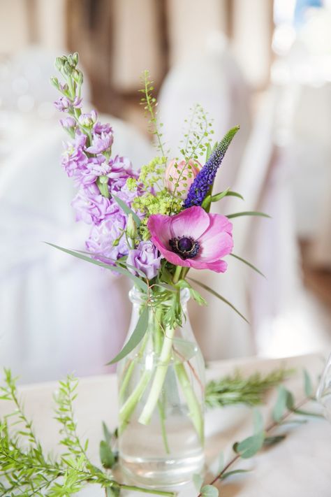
Of the clear glass vase and the green foliage sprig at <243, 388>, which sits deeper in the scene?

the green foliage sprig

Can you measure the green foliage sprig at <243, 388> to the flower bouquet at <156, 266>, in cm?

26.4 cm

Looking at the picture, what's the actual width of the green foliage sprig at <243, 388>, in cm?

3.4 cm

Looking at the flower bouquet, how wide is it, in cm?

14.1 cm

Quick one: is the clear glass vase under 3 cm wide? Yes or no?

no

Give the true size of the flower bouquet along its longest axis. I need it in cm.

31.2 cm

What is the maximum extent of the clear glass vase, in cm?

15.7 cm

